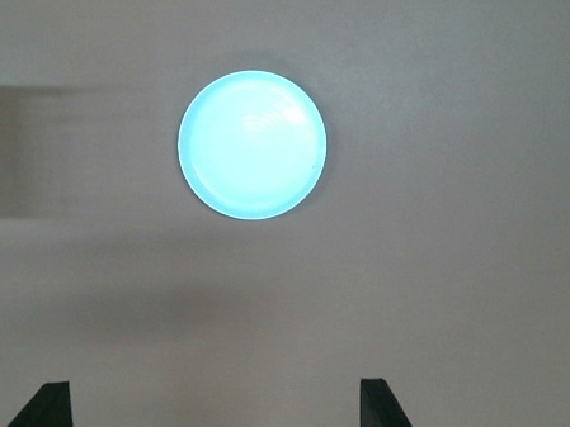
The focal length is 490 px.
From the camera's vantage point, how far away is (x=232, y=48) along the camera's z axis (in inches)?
24.06

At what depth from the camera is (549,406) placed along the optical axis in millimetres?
695

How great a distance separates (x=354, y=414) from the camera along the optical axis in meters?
0.69

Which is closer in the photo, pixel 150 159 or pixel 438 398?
pixel 150 159

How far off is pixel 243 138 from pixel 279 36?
13.5 centimetres

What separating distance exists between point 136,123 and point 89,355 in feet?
1.06

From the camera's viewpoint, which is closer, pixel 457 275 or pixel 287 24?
pixel 287 24

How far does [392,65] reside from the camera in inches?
24.54

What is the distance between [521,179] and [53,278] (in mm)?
626

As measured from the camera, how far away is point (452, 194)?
0.65 metres

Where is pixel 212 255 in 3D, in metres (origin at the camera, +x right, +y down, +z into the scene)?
(-0.096, 0.055, 0.644)

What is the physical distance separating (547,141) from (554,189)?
0.206 ft

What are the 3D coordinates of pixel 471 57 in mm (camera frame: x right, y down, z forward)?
(231, -195, 627)

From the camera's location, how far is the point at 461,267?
2.175 ft

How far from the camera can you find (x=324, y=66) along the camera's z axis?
62.0 centimetres

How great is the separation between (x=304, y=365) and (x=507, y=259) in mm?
303

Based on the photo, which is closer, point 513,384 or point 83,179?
point 83,179

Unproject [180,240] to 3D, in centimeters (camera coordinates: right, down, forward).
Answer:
(-13.8, 3.5, 63.9)

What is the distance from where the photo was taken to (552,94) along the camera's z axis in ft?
2.09

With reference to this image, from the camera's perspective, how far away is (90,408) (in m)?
0.66

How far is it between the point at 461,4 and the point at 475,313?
15.64 inches
